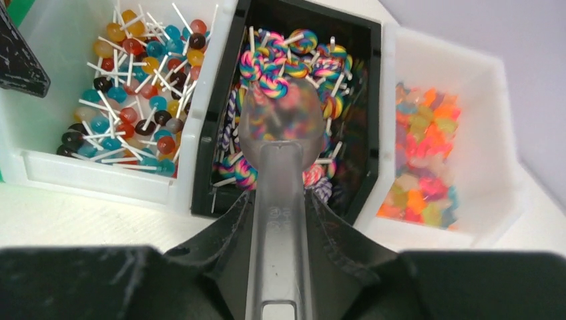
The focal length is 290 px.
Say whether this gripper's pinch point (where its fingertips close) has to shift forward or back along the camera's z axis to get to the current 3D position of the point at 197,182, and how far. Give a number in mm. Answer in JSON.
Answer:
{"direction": "forward", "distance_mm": 41}

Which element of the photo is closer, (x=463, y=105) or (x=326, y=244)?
(x=326, y=244)

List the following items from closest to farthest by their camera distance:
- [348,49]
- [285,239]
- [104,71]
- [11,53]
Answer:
[285,239], [11,53], [104,71], [348,49]

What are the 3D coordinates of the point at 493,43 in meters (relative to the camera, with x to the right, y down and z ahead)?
(0.214, -0.117, 0.293)

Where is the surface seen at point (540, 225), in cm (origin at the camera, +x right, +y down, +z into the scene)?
(27.0, 7.3, 29.9)

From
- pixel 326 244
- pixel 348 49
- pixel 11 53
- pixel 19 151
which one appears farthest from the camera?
pixel 348 49

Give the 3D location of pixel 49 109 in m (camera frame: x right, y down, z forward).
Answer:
(-0.168, -0.034, 0.200)

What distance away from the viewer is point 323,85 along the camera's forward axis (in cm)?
26.7

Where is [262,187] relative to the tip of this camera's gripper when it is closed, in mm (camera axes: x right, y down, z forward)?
(-10, -3, -10)

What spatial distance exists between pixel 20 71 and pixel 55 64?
42 mm

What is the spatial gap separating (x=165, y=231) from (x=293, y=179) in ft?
0.458

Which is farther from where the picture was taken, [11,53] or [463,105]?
[463,105]

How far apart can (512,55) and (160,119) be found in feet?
1.127

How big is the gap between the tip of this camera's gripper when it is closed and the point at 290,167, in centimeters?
1.3

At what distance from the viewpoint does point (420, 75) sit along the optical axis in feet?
0.946

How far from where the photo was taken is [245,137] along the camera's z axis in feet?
0.567

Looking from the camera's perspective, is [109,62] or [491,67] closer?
[109,62]

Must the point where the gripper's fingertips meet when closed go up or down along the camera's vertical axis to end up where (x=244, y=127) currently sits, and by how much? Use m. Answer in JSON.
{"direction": "up", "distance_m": 0.036}

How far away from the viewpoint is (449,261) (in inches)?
1.21

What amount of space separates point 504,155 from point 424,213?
7.9 cm

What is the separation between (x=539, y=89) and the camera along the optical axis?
0.921ft

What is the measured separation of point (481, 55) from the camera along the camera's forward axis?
267 millimetres

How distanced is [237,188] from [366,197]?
0.315 feet

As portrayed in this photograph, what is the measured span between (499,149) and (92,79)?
353 mm

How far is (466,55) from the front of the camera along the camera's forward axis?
266 millimetres

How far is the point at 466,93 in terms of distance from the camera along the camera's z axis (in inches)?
11.38

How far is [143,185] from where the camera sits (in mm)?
196
